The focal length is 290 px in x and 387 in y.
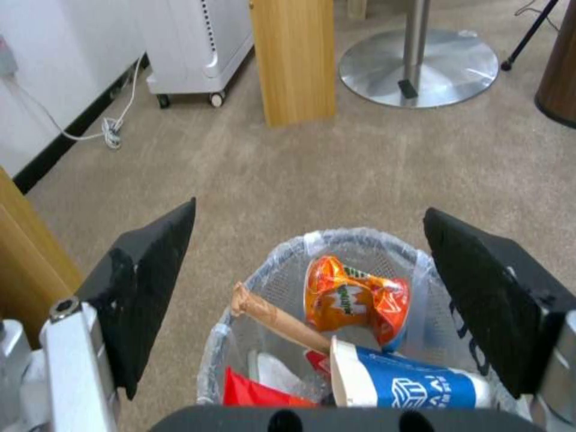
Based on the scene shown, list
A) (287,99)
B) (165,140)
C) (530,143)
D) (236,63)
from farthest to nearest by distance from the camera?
(236,63) → (165,140) → (287,99) → (530,143)

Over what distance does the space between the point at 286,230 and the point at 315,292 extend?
1.425 ft

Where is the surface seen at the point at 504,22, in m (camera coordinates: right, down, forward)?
(0.863, -0.581, 1.172)

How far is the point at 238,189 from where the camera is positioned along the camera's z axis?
832mm

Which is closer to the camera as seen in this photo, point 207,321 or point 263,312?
point 263,312

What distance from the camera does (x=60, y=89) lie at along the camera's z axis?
112.5 centimetres

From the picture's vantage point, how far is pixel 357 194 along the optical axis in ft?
2.43

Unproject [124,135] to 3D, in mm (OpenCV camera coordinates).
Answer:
(-639, -236, 1141)

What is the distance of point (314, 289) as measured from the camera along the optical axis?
277 mm

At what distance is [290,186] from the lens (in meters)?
0.80

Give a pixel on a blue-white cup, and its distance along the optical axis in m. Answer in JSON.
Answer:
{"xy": [408, 380], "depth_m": 0.217}

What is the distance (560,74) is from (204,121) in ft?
3.54

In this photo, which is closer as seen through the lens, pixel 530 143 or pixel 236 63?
pixel 530 143

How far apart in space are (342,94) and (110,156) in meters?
0.86

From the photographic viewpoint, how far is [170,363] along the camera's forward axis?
0.55m

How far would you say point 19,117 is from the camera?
3.238 ft

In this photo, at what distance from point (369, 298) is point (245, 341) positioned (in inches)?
4.82

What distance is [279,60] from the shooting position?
0.89m
